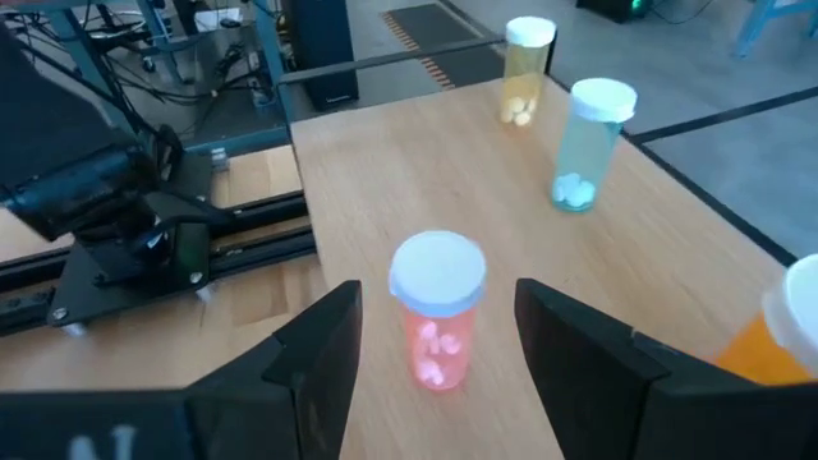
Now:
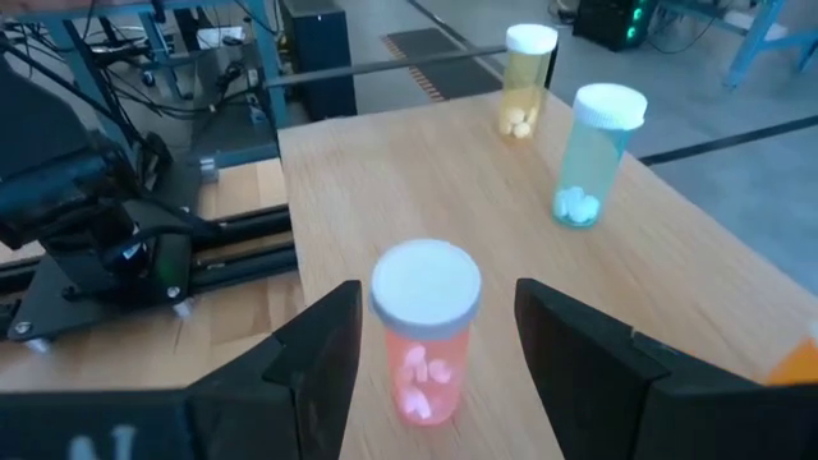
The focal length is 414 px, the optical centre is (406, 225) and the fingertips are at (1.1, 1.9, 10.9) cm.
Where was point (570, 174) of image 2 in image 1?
[566, 162]
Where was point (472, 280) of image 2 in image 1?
[477, 265]
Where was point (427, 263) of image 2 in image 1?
[438, 250]
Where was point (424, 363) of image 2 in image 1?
[436, 337]
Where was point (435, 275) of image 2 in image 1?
[445, 260]
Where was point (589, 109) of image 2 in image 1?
[583, 103]
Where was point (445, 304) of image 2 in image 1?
[454, 286]
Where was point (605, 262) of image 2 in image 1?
[599, 244]
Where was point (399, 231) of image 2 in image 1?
[408, 218]
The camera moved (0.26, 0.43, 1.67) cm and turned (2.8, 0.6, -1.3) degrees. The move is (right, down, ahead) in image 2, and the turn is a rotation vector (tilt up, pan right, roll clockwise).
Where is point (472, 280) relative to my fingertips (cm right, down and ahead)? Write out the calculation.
Same point in image 1: (477, 265)
Lens distortion: small
With the camera's turn undone = (477, 265) rotated by (-2.8, -0.6, 1.3) degrees = (472, 287)
Shift in y = 287 - 280 = 7 px, too small to triangulate
Estimated depth ≈ 10.3 cm
Right of the camera = (x - centre x) * depth / focal length = (472 - 406) * 10.3 / 414 = 1.6 cm
Down from the camera = (y - centre y) * depth / focal length = (280 - 225) * 10.3 / 414 = 1.4 cm
Offset = (right, down, depth) - fingertips = (1.6, 1.4, 10.3) - (1.1, 1.9, 10.9) = (0.5, -0.5, -0.6) cm
Between the fingers? yes
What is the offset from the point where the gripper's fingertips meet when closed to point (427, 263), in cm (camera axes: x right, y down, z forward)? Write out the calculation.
Same point in image 1: (438, 250)
Lens distortion: small
With the camera's turn undone = (438, 250) rotated by (-2.8, -0.6, 1.3) degrees = (433, 271)
Shift in y = 271 - 263 = 8 px, too small to triangulate
Estimated depth ≈ 10.7 cm
Right of the camera = (x - centre x) * depth / focal length = (427 - 406) * 10.7 / 414 = 0.5 cm
Down from the camera = (y - centre y) * depth / focal length = (263 - 225) * 10.7 / 414 = 1.0 cm
Offset = (right, down, depth) - fingertips = (0.5, 1.0, 10.7) - (1.1, 1.9, 10.9) = (-0.6, -0.9, -0.2) cm
Between the fingers? yes
